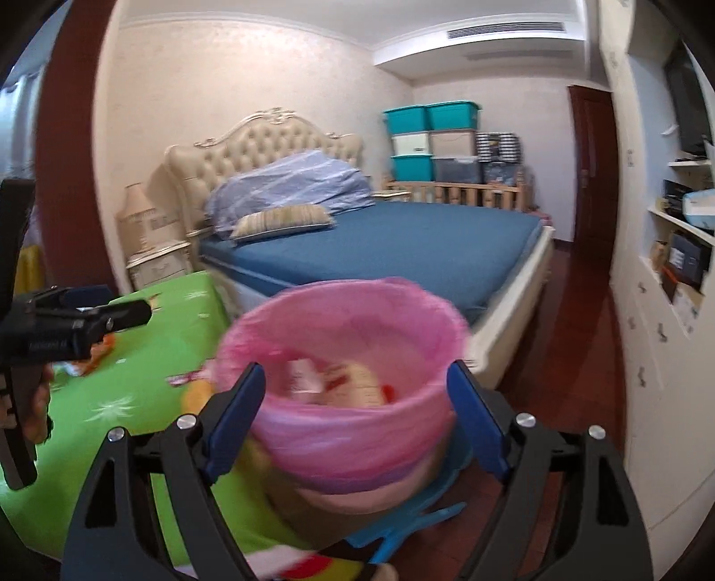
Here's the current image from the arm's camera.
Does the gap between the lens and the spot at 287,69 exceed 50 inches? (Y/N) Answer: Y
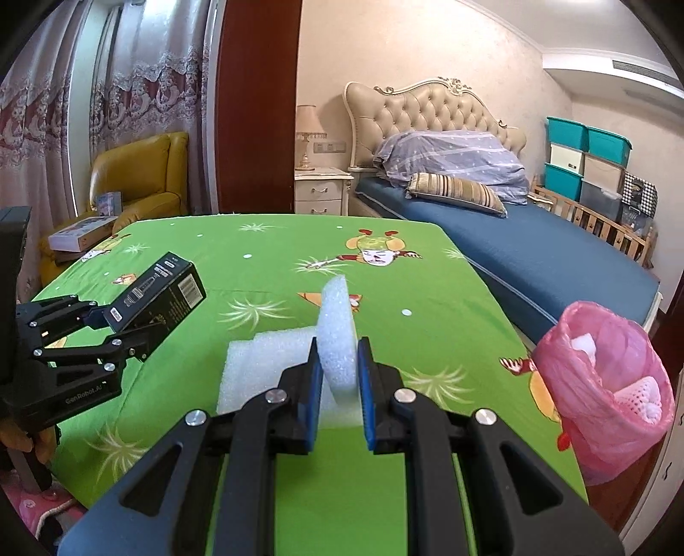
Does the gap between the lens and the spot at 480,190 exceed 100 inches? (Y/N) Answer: N
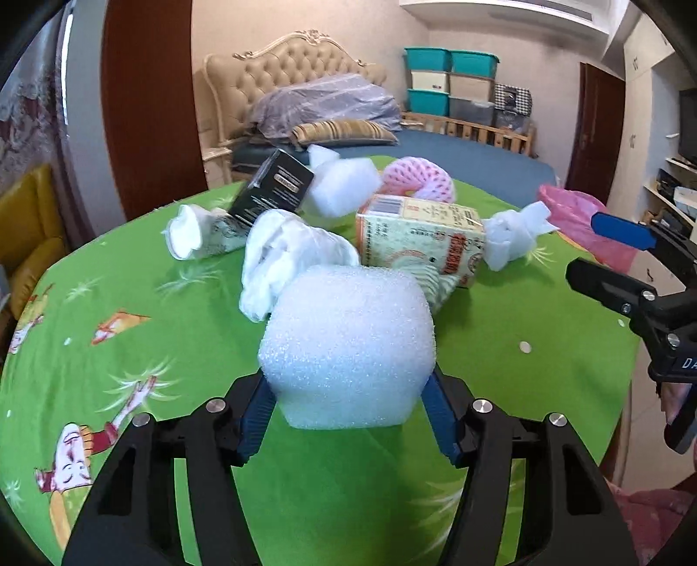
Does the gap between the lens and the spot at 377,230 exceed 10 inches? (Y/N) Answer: N
